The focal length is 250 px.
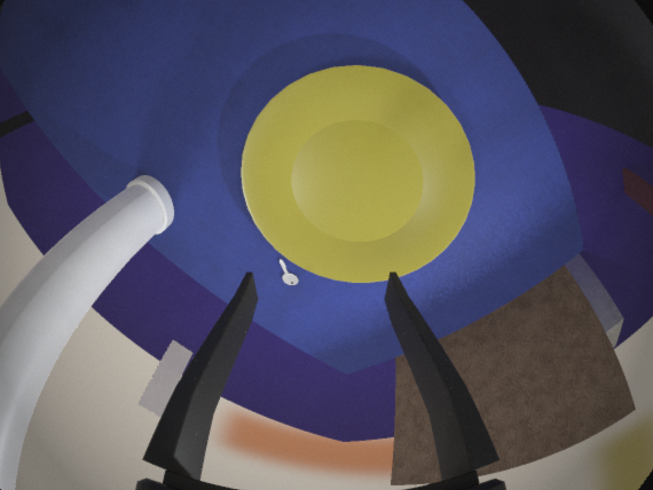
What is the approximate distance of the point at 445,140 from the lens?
7.71 inches

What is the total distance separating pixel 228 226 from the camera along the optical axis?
1.008ft

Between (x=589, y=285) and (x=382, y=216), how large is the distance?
1562mm

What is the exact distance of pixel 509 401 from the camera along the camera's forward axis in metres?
0.341

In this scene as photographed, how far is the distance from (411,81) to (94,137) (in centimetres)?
44.2

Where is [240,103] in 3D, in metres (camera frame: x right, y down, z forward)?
(-0.086, -0.144, 0.214)

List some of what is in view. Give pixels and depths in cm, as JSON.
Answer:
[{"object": "key", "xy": [289, 275], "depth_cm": 33.8}, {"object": "plate", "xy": [358, 174], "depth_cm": 24.1}]

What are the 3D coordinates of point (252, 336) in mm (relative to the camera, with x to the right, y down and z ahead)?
(-631, 781, 1974)

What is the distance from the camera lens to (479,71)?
0.527 feet

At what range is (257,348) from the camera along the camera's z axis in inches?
82.80

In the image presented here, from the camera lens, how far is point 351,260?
296 mm

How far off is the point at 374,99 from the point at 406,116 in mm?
32

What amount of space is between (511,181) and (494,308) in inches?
8.43

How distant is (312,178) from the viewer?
0.820 feet

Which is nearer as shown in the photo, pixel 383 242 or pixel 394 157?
pixel 394 157

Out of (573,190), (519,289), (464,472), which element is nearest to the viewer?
(464,472)

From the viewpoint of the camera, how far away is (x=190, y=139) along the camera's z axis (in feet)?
0.790

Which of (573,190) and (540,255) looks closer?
(540,255)
